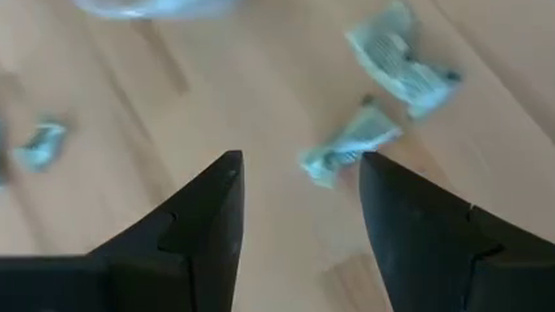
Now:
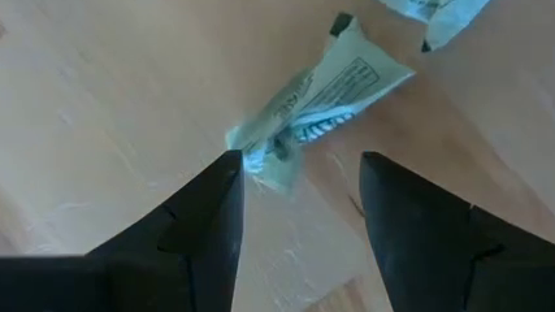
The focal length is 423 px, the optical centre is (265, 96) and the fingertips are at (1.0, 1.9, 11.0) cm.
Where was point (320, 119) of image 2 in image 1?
[351, 150]
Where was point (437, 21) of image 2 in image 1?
[415, 104]
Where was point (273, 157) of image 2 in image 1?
[325, 169]
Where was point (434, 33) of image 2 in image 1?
[413, 109]
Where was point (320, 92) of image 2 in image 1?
[351, 135]
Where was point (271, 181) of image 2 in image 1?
[324, 183]
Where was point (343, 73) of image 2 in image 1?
[364, 126]
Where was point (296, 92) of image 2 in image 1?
[339, 134]
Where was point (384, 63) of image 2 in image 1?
[385, 122]
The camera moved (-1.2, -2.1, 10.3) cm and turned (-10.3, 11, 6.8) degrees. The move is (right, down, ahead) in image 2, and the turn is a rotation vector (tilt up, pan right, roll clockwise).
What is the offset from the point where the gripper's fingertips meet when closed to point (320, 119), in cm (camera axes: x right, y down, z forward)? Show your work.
In image 1: (351, 150)
Lens distortion: small
Corrected for the turn = (351, 150) rotated by (10.3, -11, -6.8) degrees = (270, 68)
Disparity in y = 68 - 119 = -51 px
Pixels from centre = 68 - 96 = -28 px
Depth = (focal length * move down - pixels from centre * move ahead) / disparity = (423 * (-2.1) - (-28) * 10.3) / (-51) = (-888.3 - (-288.4)) / (-51) = -599.9 / (-51) = 11.8 cm
Right of the camera = (x - centre x) * depth / focal length = (320 - 265) * 11.8 / 423 = 1.5 cm
Down from the camera = (y - centre y) * depth / focal length = (119 - 96) * 11.8 / 423 = 0.6 cm
Offset = (right, down, depth) - fingertips = (1.5, 0.6, 11.8) - (1.0, 1.9, 11.0) = (0.5, -1.3, 0.8) cm
Between the fingers? maybe
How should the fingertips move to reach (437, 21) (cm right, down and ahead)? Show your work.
In image 1: (415, 104)
Lens distortion: small
Corrected for the turn = (415, 104) rotated by (10.3, -11, -6.8) degrees = (325, 16)
Disparity in x = 325 - 437 = -112 px
Pixels from centre = 325 - 265 = 60 px
Depth = (focal length * move right - pixels from centre * move ahead) / disparity = (423 * (-1.2) - 60 * 10.3) / (-112) = (-507.6 - 618) / (-112) = -1125.6 / (-112) = 10.0 cm
Right of the camera = (x - centre x) * depth / focal length = (437 - 265) * 10.0 / 423 = 4.1 cm
Down from the camera = (y - centre y) * depth / focal length = (21 - 96) * 10.0 / 423 = -1.8 cm
Offset = (right, down, depth) - fingertips = (4.1, -1.8, 10.0) - (1.0, 1.9, 11.0) = (3.1, -3.7, -1.0) cm
Between the fingers? no
